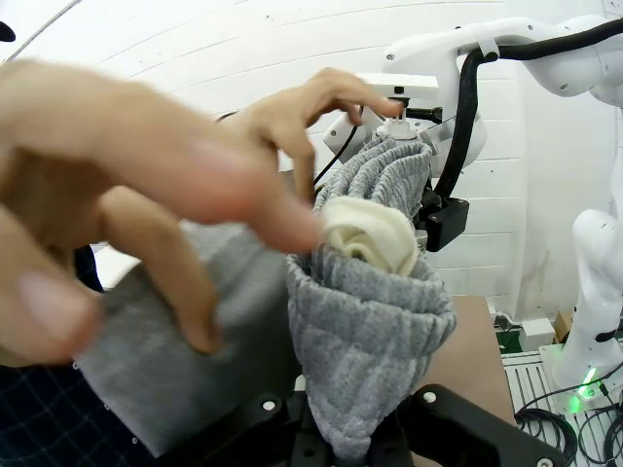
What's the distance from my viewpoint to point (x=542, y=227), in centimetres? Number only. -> 149.7
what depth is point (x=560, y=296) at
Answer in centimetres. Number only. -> 156.6
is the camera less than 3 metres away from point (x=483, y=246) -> yes
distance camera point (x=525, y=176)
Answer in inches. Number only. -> 57.5
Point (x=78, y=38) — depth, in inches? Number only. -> 69.0
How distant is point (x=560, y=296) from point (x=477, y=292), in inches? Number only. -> 19.4
